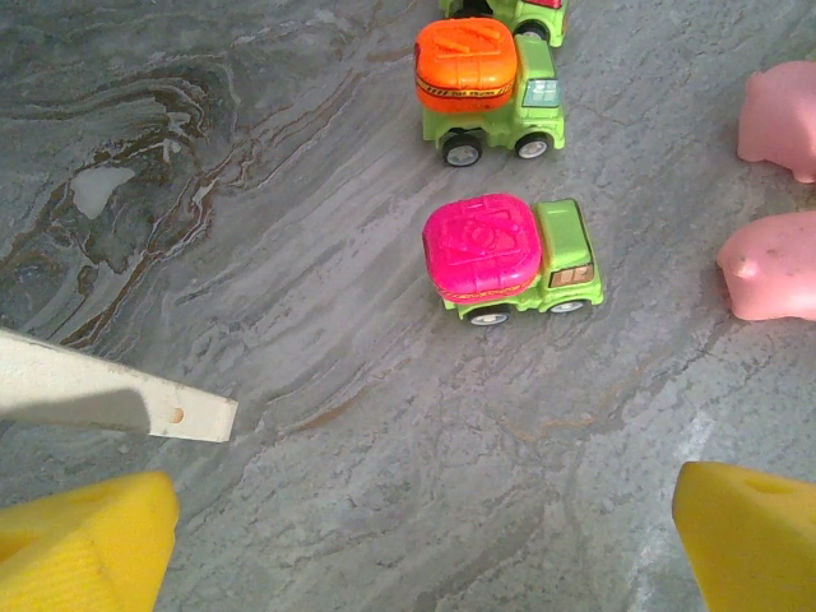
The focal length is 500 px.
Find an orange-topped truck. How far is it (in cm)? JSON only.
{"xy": [488, 88], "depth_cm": 14.3}
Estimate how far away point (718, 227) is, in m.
0.16
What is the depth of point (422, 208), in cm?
16.5
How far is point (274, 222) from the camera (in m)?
0.16
